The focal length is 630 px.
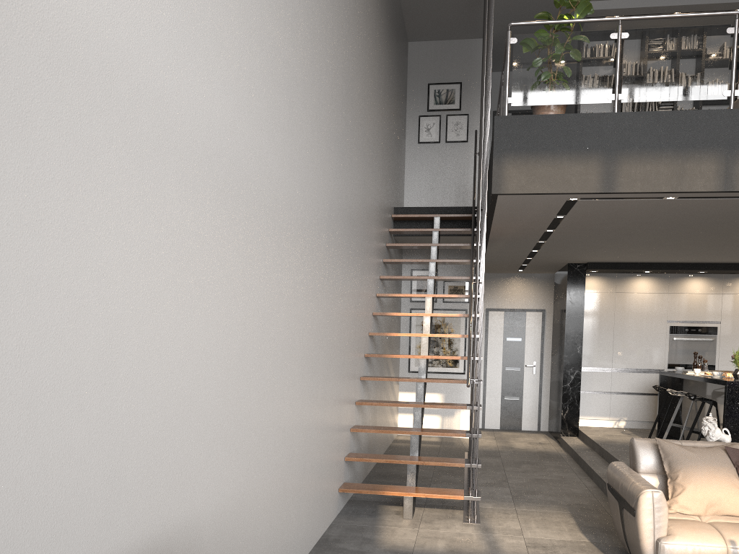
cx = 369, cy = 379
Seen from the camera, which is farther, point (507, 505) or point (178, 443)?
point (507, 505)

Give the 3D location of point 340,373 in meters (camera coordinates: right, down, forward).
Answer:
(-0.24, -0.05, 5.22)

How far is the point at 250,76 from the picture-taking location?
115 inches

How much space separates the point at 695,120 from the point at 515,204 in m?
1.43

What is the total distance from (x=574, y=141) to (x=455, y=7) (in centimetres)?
483

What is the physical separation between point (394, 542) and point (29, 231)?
3.62 m

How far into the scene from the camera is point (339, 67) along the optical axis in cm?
480

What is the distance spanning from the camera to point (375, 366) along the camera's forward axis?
7228 mm

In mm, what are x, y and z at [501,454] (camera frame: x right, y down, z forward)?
(1749, 987, 8388)

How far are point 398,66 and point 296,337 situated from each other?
5.99 metres

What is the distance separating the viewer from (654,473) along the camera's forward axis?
445 centimetres

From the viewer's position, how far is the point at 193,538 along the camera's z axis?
8.07 ft

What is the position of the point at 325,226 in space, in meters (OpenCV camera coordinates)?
(-0.31, -1.10, 4.52)

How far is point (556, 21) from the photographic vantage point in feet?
16.1

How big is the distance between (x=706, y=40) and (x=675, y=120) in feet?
2.14

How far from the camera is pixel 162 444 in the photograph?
2187mm

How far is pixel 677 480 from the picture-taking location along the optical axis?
4.19 meters

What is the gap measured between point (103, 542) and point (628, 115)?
186 inches

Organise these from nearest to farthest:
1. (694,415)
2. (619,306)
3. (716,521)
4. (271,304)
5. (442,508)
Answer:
(271,304), (716,521), (442,508), (694,415), (619,306)

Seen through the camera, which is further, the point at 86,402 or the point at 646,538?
the point at 646,538

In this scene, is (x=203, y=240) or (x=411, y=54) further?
(x=411, y=54)

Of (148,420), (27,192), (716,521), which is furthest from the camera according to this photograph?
(716,521)

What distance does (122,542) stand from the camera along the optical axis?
195 centimetres
